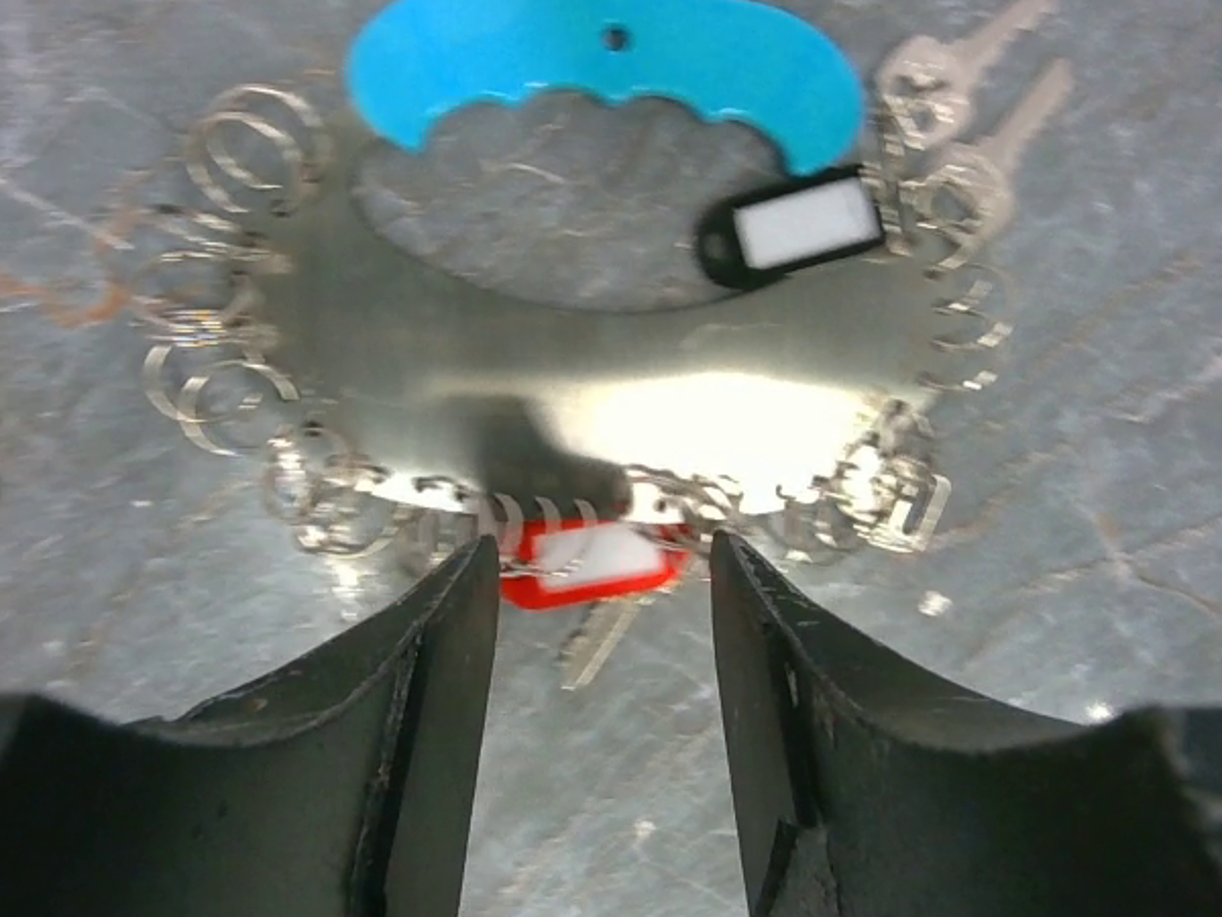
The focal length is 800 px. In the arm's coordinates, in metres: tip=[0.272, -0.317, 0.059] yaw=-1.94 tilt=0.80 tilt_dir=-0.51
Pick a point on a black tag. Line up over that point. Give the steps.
Black tag: at (789, 229)
Spot straight below the gripper: (578, 517)
Error right in the picture: about 0.051 m
Error up in the picture: about 0.069 m
Picture right, in the arm's axes = (cos(yaw), sin(yaw)) = (cos(-1.94), sin(-1.94)) = (-0.361, -0.933)
Picture up, in the arm's axes = (-sin(yaw), cos(yaw)) = (0.933, -0.361)
Move = error right * picture right + error up * picture up = 0.051 * (-0.361, -0.933) + 0.069 * (0.933, -0.361) = (0.046, -0.072) m
Goal = tip + move = (0.272, -0.317) + (0.046, -0.072) = (0.318, -0.389) m
Distance to move = sqrt(0.046^2 + (-0.072)^2) = 0.085 m
Lined up before the move (within 0.02 m)? 0.085 >= 0.02, so no
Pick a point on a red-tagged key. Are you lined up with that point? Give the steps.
Red-tagged key: at (591, 563)
Spot straight below the gripper: (578, 517)
Error right in the picture: about 0.003 m
Error up in the picture: about -0.012 m
Picture right, in the arm's axes = (cos(yaw), sin(yaw)) = (cos(-1.94), sin(-1.94)) = (-0.361, -0.933)
Picture up, in the arm's axes = (-sin(yaw), cos(yaw)) = (0.933, -0.361)
Move = error right * picture right + error up * picture up = 0.003 * (-0.361, -0.933) + (-0.012) * (0.933, -0.361) = (-0.012, 0.002) m
Goal = tip + move = (0.272, -0.317) + (-0.012, 0.002) = (0.260, -0.315) m
Distance to move = sqrt((-0.012)^2 + 0.002^2) = 0.012 m
Lined up (within 0.02 m)? 0.012 < 0.02, so yes
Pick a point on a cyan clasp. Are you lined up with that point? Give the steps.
Cyan clasp: at (601, 58)
Spot straight below the gripper: (578, 517)
Error right in the picture: about 0.006 m
Error up in the picture: about 0.105 m
Picture right, in the arm's axes = (cos(yaw), sin(yaw)) = (cos(-1.94), sin(-1.94)) = (-0.361, -0.933)
Picture up, in the arm's axes = (-sin(yaw), cos(yaw)) = (0.933, -0.361)
Move = error right * picture right + error up * picture up = 0.006 * (-0.361, -0.933) + 0.105 * (0.933, -0.361) = (0.096, -0.044) m
Goal = tip + move = (0.272, -0.317) + (0.096, -0.044) = (0.368, -0.361) m
Distance to move = sqrt(0.096^2 + (-0.044)^2) = 0.106 m
Lined up (within 0.02 m)? 0.106 >= 0.02, so no
